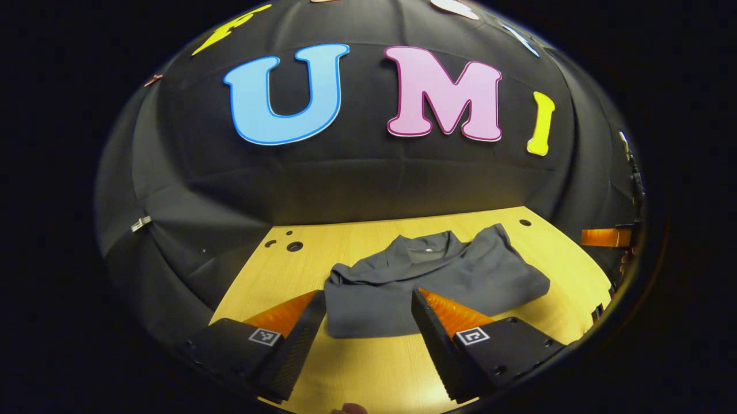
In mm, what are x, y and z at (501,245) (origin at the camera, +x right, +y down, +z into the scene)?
(361, 106, 394)

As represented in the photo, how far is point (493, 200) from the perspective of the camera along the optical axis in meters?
0.55

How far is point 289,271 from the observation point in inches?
15.93

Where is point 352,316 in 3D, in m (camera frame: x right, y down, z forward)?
(-0.028, 0.215, 0.280)

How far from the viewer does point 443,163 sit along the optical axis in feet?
1.50

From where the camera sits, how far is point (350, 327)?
25.8 cm

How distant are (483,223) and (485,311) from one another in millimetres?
379

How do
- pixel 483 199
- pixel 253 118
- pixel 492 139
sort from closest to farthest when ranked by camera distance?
pixel 253 118 → pixel 492 139 → pixel 483 199

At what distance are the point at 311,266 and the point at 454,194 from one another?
18.72 inches

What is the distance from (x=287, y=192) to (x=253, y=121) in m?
0.25

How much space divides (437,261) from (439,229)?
167mm

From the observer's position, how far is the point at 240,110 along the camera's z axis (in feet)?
1.01

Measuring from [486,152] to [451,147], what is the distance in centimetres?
12.2

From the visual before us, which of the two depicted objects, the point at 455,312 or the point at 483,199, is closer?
the point at 455,312

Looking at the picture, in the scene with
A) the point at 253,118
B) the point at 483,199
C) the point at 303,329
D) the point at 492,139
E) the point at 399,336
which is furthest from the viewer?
the point at 483,199

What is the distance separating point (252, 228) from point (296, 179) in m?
0.29

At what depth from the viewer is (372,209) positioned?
1.839ft

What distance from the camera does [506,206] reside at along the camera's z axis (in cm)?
57.0

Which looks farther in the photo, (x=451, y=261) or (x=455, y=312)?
(x=451, y=261)

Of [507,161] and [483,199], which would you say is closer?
[507,161]

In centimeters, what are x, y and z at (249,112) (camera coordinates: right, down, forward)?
(-28.9, -27.5, 31.9)

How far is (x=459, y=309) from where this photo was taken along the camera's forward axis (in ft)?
0.32

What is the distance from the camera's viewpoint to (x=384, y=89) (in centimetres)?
33.5
